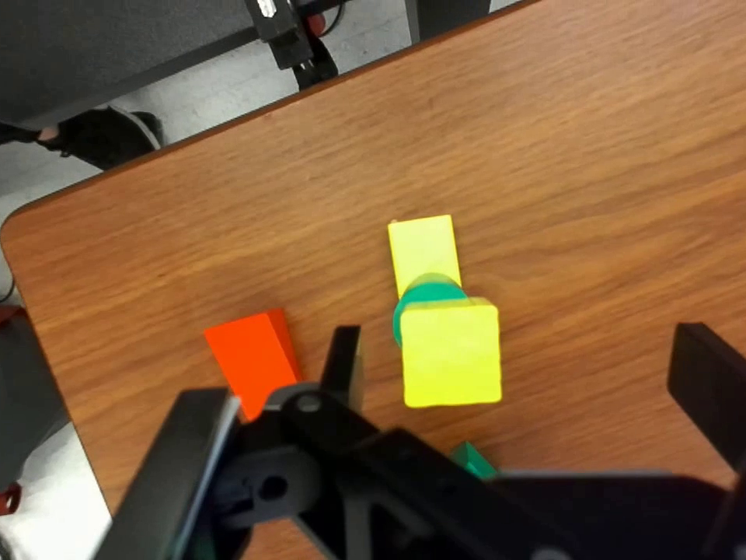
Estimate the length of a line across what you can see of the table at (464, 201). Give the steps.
Real size ≈ 20.9 cm
Edge pixels: (457, 31), (475, 443)
Apparent size = √((475 − 457)² + (443 − 31)²) = 412 px
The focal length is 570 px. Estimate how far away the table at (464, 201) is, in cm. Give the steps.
Distance = focal length × real size / apparent size = 570 × 20.9 / 412 = 28.9 cm
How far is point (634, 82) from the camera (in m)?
0.281
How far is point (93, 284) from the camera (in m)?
0.294
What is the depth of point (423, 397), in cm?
19.5
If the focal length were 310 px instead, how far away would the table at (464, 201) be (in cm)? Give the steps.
Distance = focal length × real size / apparent size = 310 × 20.9 / 412 = 15.7 cm
